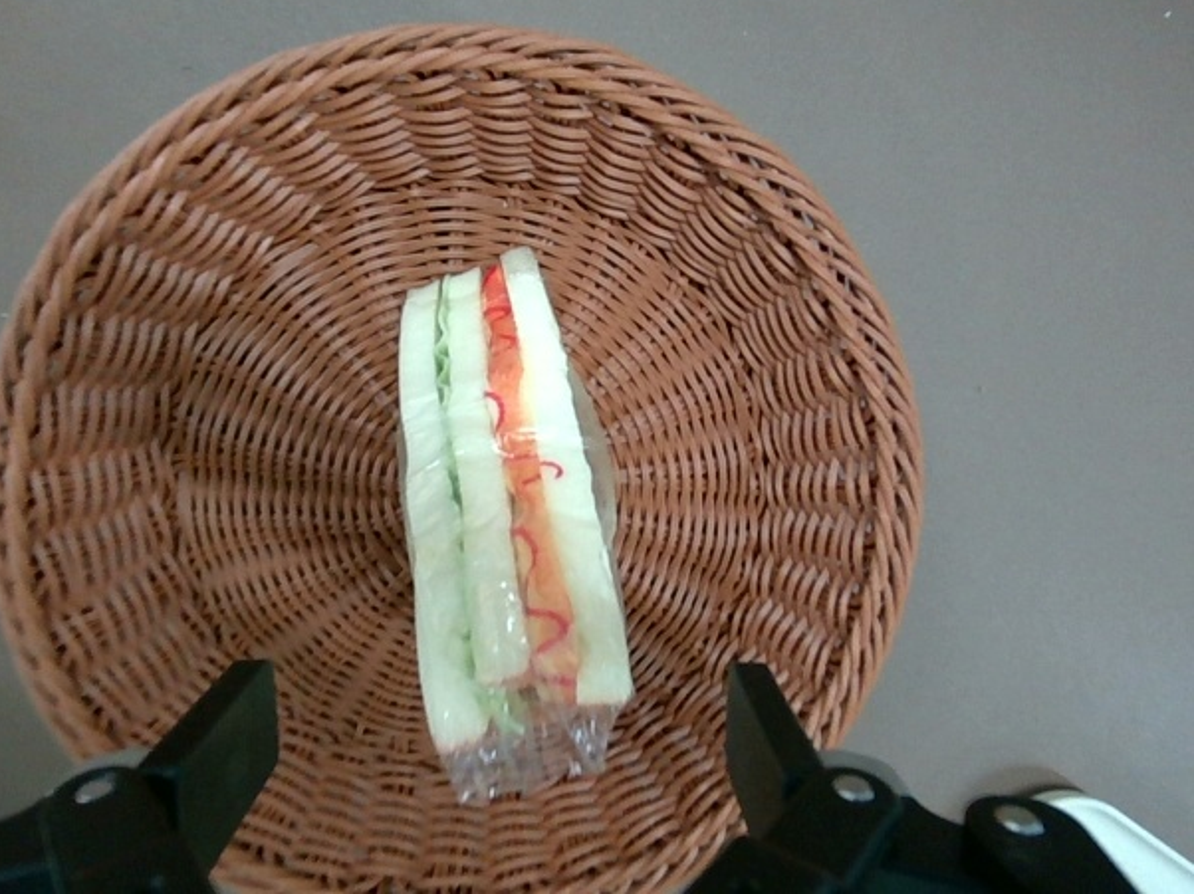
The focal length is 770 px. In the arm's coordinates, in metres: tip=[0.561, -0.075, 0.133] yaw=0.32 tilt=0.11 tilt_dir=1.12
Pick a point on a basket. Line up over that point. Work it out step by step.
Basket: pixel (191, 488)
Spot straight below the gripper: (507, 657)
Gap right in the image ≈ -0.113 m
Gap up in the image ≈ 0.023 m
Image right, in the arm's axes = (cos(yaw), sin(yaw)) = (cos(0.32), sin(0.32)) = (0.949, 0.315)
Image up, in the arm's axes = (-sin(yaw), cos(yaw)) = (-0.315, 0.949)
Move = gap right · image right + gap up · image up = -0.113 · (0.949, 0.315) + 0.023 · (-0.315, 0.949) = (-0.114, -0.014) m
Target = tip + move = (0.561, -0.075) + (-0.114, -0.014) = (0.447, -0.089) m
Length of the move = √((-0.114)² + (-0.014)²) = 0.115 m
Lined up to begin with (within 0.02 m)? 0.115 ≥ 0.02, so no
